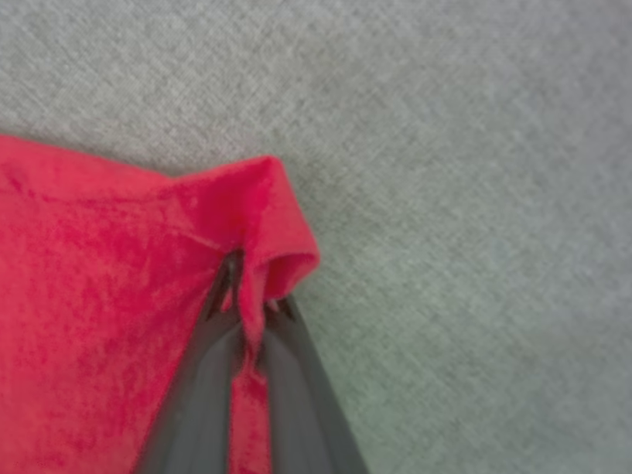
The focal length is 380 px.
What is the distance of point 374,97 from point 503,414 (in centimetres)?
9.7

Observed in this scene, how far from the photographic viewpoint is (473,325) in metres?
0.112

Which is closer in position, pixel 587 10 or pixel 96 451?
pixel 96 451

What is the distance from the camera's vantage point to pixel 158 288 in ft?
0.280

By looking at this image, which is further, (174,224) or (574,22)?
(574,22)

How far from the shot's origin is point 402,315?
0.350 ft

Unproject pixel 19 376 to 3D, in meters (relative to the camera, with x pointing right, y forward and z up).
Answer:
(-0.073, 0.081, -0.035)

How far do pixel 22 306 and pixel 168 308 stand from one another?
0.116 feet

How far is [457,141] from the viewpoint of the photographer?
4.07 inches

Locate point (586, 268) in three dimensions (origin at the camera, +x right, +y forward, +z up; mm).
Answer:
(74, 118, -9)

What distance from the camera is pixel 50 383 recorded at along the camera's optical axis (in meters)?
0.083

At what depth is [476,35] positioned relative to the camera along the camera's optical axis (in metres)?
0.101

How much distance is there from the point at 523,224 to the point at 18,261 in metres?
0.128

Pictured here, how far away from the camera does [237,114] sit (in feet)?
0.293

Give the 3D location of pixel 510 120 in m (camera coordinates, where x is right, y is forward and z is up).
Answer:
(0.049, 0.106, 0.030)

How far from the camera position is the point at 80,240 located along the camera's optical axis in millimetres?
80

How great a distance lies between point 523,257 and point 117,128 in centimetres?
11.0

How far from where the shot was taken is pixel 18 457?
3.29 inches

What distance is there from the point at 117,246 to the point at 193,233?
18mm

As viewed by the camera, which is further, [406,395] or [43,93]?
[406,395]
